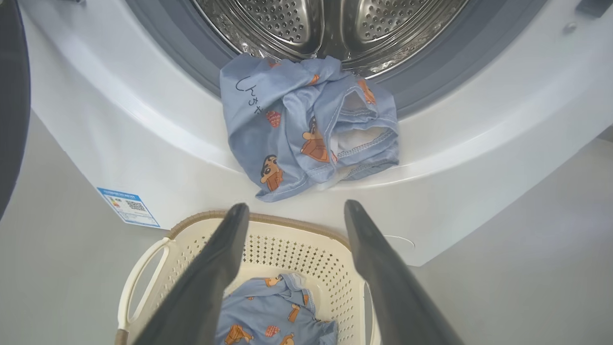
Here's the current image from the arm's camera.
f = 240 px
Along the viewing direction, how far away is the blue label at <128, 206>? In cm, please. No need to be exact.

about 39 centimetres

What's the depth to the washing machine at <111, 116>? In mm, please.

about 242 millimetres

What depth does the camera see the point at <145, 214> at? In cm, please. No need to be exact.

about 40 centimetres

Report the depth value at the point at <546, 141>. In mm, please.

about 205 millimetres

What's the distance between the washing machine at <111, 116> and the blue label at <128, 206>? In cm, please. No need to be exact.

about 21 centimetres

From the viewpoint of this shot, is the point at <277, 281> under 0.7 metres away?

yes

